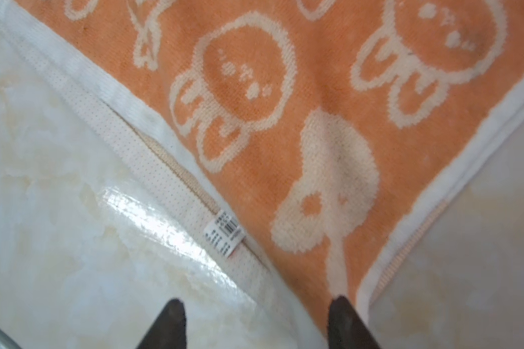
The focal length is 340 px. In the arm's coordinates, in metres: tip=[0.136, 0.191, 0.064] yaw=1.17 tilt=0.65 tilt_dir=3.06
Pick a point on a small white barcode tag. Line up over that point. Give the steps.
Small white barcode tag: at (224, 232)
Spot straight below the gripper: (279, 267)
Error right in the image ≈ -0.024 m
Error up in the image ≈ 0.014 m
Image right, in the arm's axes = (cos(yaw), sin(yaw)) = (cos(1.17), sin(1.17)) = (0.390, 0.921)
Image up, in the arm's axes = (-sin(yaw), cos(yaw)) = (-0.921, 0.390)
Move = error right × image right + error up × image up = -0.024 × (0.390, 0.921) + 0.014 × (-0.921, 0.390) = (-0.022, -0.017) m
New position = tip + move = (0.136, 0.191) + (-0.022, -0.017) = (0.114, 0.174) m
Distance to move = √((-0.022)² + (-0.017)²) = 0.028 m
Already lined up (within 0.02 m)? 0.028 ≥ 0.02, so no
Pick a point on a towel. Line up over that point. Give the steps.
Towel: at (305, 7)
Spot straight below the gripper: (279, 267)
Error right in the image ≈ 0.015 m
Error up in the image ≈ 0.102 m
Image right, in the arm's axes = (cos(yaw), sin(yaw)) = (cos(1.17), sin(1.17)) = (0.390, 0.921)
Image up, in the arm's axes = (-sin(yaw), cos(yaw)) = (-0.921, 0.390)
Move = error right × image right + error up × image up = 0.015 × (0.390, 0.921) + 0.102 × (-0.921, 0.390) = (-0.088, 0.054) m
New position = tip + move = (0.136, 0.191) + (-0.088, 0.054) = (0.048, 0.245) m
Distance to move = √((-0.088)² + 0.054²) = 0.103 m
Already lined up (within 0.02 m)? 0.103 ≥ 0.02, so no
